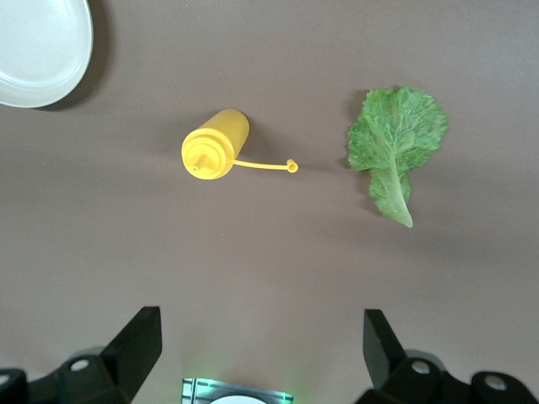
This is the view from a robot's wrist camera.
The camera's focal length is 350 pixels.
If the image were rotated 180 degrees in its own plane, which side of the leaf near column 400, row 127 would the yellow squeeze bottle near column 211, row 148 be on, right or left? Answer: Right
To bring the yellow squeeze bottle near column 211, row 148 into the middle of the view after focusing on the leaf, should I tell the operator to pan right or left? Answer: Left
